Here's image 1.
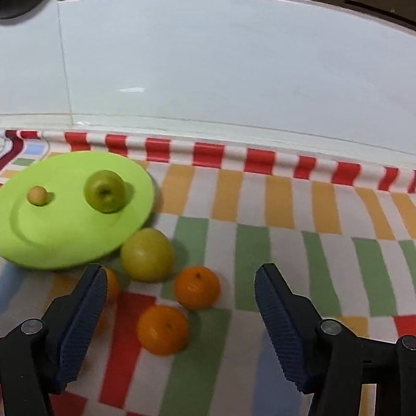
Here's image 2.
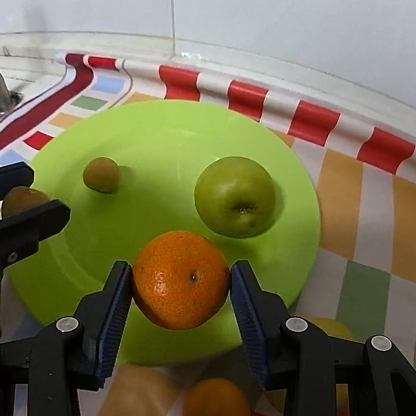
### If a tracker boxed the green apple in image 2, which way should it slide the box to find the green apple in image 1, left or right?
left

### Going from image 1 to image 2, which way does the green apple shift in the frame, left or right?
right

